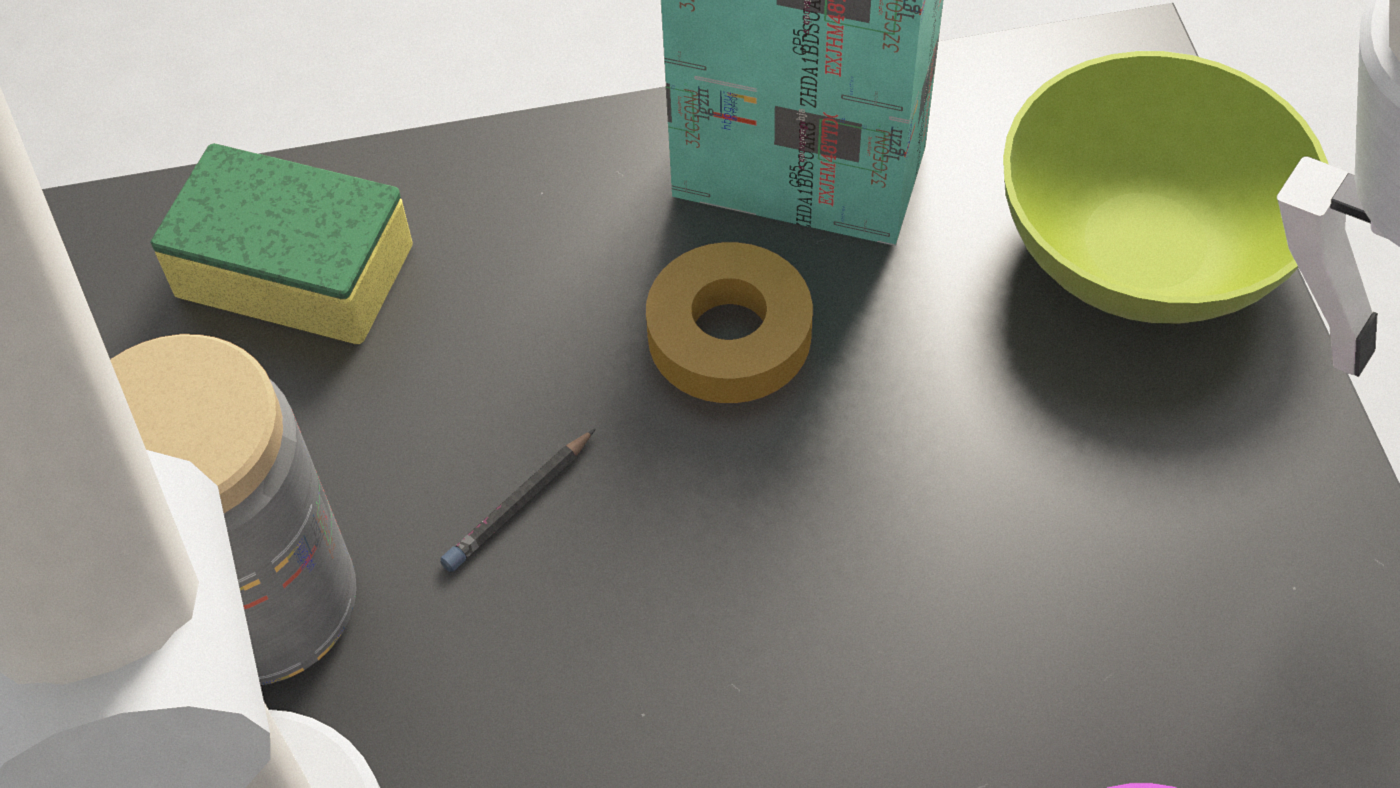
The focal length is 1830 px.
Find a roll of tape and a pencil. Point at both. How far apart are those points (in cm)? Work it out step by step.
Roll of tape: pixel (735, 359), depth ≈ 75.7 cm
Pencil: pixel (513, 504), depth ≈ 73.6 cm
Difference in the image plane ≈ 10.7 cm
Depth difference = 75.7 - 73.6 = 2.1 cm
Straight-line distance = √(difference in the image plane² + depth difference²) = √(10.7² + 2.1²) = 10.9 cm
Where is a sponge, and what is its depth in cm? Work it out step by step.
Pixel: (284, 242)
Edge pixels: (168, 211), (398, 271)
Span in the image = √((398 - 168)² + (271 - 211)²) = 238 px
Actual span ≈ 10.0 cm
Depth = focal length × actual span / span in the image = 1830 × 10.0 / 238 = 76.9 cm
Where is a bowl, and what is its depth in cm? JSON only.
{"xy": [1156, 184], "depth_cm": 82.0}
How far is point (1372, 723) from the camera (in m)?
0.684
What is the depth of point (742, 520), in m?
0.738
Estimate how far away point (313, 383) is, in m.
0.779
